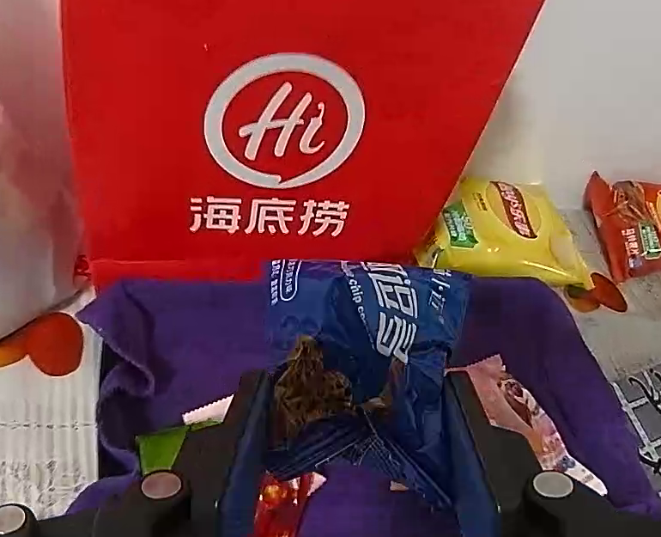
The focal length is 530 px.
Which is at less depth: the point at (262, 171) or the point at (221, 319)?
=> The point at (262, 171).
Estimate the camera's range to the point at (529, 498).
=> 6.8 cm.
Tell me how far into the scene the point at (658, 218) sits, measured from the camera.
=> 51.2 cm.
